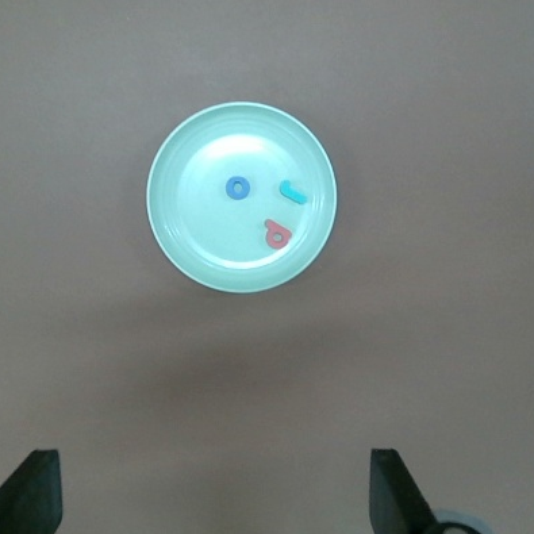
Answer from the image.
Q: distance left right from fingers to the green plate at pixel [203, 237]? Tell me briefly.
A: 0.041 m to the left to line up with the green plate at pixel [203, 237].
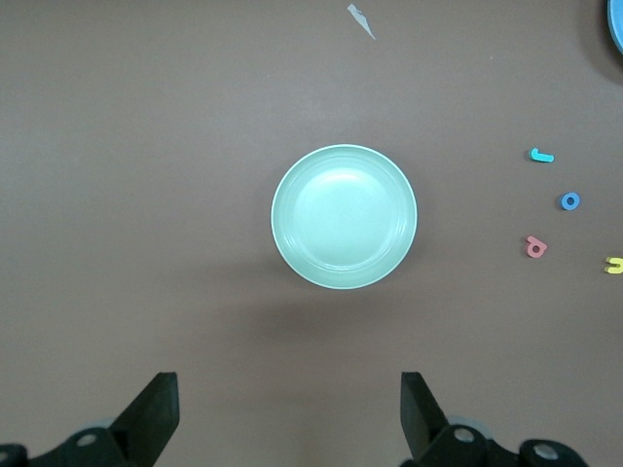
Q: distance left right from fingers to the green plate at pixel [344, 216]? Tell me briefly.
A: 0.051 m to the right to line up with the green plate at pixel [344, 216].
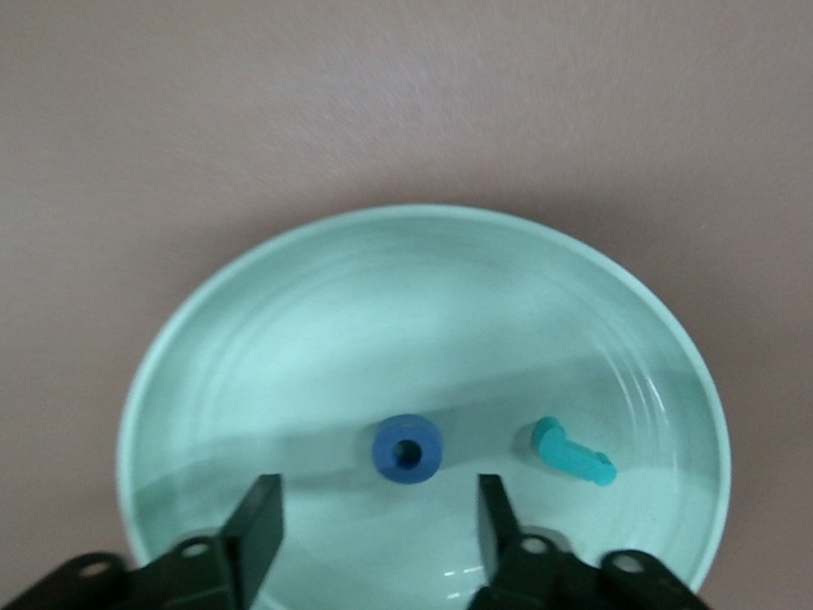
Q: distance left right from fingers to the green plate at pixel [229, 331]? Tell me briefly.
A: 0.049 m to the left to line up with the green plate at pixel [229, 331].
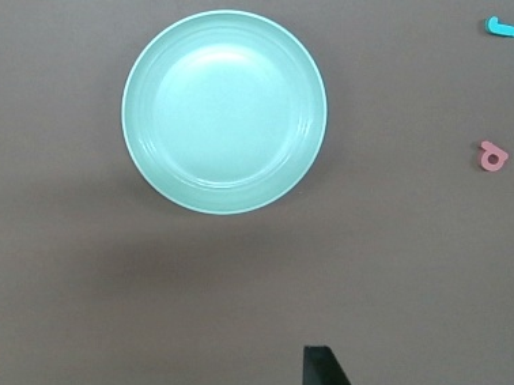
Q: distance left right from fingers to the green plate at pixel [222, 112]? Tell me briefly.
A: 0.050 m to the right to line up with the green plate at pixel [222, 112].
